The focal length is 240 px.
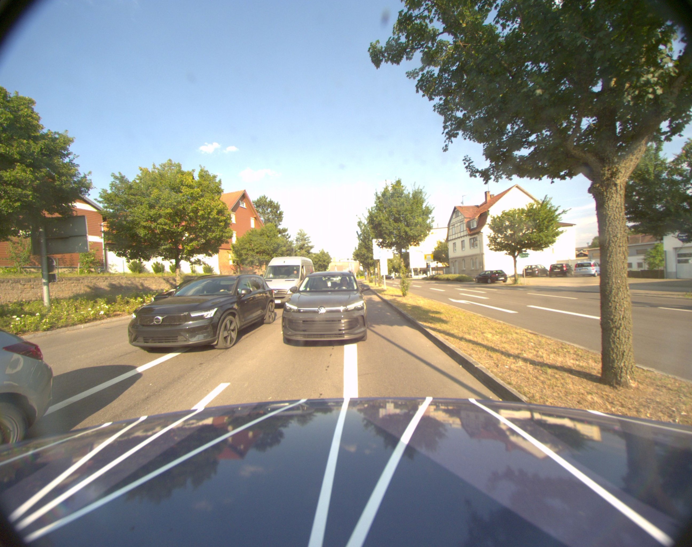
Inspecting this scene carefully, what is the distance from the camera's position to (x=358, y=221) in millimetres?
24577

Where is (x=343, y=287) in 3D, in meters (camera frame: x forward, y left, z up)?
(6.94, 0.11, -0.33)

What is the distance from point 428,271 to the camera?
76207 mm

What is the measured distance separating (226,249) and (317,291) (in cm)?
3082

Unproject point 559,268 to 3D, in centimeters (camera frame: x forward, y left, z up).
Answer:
(2674, -2332, 84)

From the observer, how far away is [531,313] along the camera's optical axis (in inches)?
353

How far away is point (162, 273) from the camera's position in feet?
80.6

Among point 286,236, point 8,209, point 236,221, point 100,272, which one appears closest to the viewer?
point 8,209

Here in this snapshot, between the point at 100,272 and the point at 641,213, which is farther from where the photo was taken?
the point at 100,272

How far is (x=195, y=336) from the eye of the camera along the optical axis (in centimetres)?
450

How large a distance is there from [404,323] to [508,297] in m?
9.51

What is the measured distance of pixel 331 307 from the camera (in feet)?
16.3

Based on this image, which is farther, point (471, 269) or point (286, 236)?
point (286, 236)

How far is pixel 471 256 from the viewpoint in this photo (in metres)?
36.0

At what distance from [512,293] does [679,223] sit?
7438mm

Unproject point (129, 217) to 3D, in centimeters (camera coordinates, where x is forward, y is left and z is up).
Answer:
(1329, 1193, 323)

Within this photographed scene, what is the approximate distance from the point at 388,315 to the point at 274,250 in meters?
18.8

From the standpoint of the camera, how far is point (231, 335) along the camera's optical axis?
5396 millimetres

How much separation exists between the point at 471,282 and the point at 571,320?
931 inches

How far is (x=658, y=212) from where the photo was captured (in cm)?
1146

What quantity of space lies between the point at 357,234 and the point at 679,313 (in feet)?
65.2

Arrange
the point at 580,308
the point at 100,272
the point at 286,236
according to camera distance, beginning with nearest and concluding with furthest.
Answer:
the point at 580,308, the point at 100,272, the point at 286,236

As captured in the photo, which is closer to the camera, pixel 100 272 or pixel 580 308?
pixel 580 308
